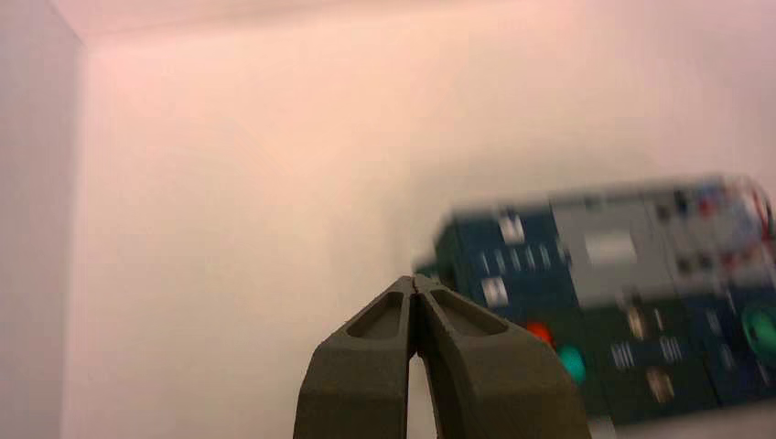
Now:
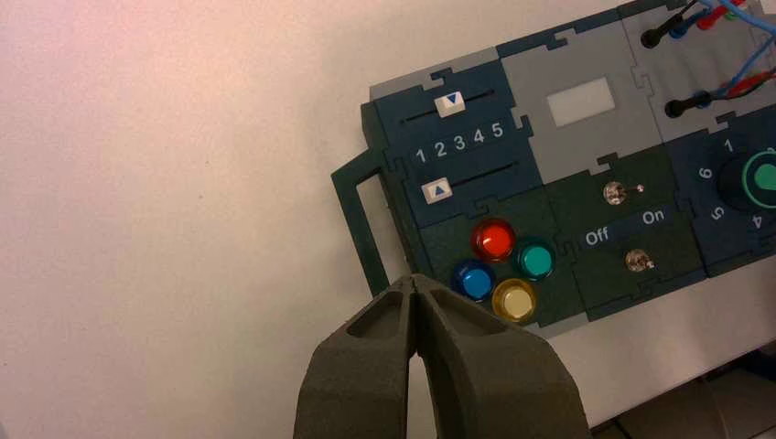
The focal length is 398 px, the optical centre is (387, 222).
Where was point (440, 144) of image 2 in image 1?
[501, 261]
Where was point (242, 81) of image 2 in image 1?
[349, 192]
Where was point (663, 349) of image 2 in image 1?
out of view
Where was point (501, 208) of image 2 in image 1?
[545, 317]
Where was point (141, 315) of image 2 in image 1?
[219, 360]
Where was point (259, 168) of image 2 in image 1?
[347, 257]
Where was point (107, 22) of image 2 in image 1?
[264, 136]
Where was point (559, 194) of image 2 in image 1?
[592, 315]
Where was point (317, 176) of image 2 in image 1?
[391, 272]
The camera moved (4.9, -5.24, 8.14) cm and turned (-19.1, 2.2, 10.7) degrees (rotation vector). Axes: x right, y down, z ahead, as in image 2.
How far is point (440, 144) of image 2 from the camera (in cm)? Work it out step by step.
In image 1: (501, 261)
Lens distortion: small
With the camera's turn undone = (501, 261) rotated by (19.1, -2.2, -10.7) degrees = (481, 106)
Parallax in x = 481 - 440 = 41 px
Pixels from centre = 481 - 387 = 94 px
Depth = (focal length * move right - pixels from centre * move ahead) / parallax = (398 * 4.9 - 94 * 8.14) / 41 = (1950.2 - 765.16) / 41 = 1185.04 / 41 = 28.9 cm
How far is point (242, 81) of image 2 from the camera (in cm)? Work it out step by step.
In image 1: (349, 192)
Lens distortion: small
With the camera's turn undone = (349, 192) rotated by (19.1, -2.2, -10.7) degrees = (311, 60)
Parallax in x = 311 - 242 = 69 px
Pixels from centre = 311 - 387 = -76 px
Depth = (focal length * move right - pixels from centre * move ahead) / parallax = (398 * 4.9 - (-76) * 8.14) / 69 = (1950.2 - (-618.64)) / 69 = 2568.84 / 69 = 37.2 cm
